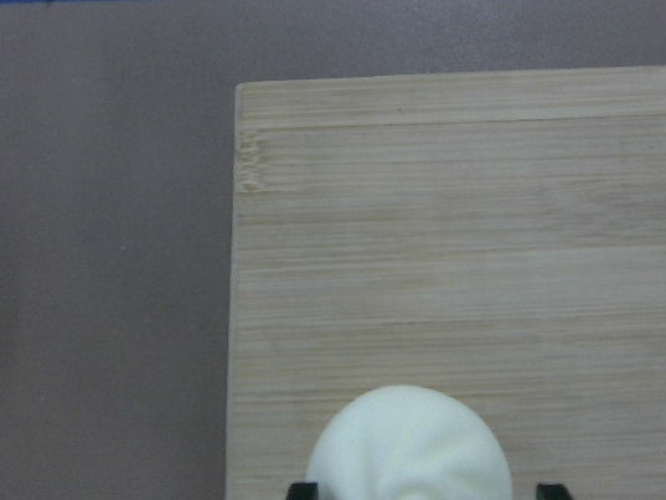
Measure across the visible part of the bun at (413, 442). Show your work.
Physical span ≈ 5.3 cm
Opposite edges: (316, 442), (499, 442)
Span in pixels = 499 - 316 = 183 px
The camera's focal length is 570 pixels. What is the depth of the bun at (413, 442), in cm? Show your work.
Depth = focal length * physical span / span in pixels = 570 * 5.3 / 183 = 16.5 cm
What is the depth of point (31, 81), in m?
0.222
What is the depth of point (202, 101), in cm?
21.9
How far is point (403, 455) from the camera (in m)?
0.154
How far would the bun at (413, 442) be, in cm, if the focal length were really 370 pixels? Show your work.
Depth = focal length * physical span / span in pixels = 370 * 5.3 / 183 = 10.7 cm
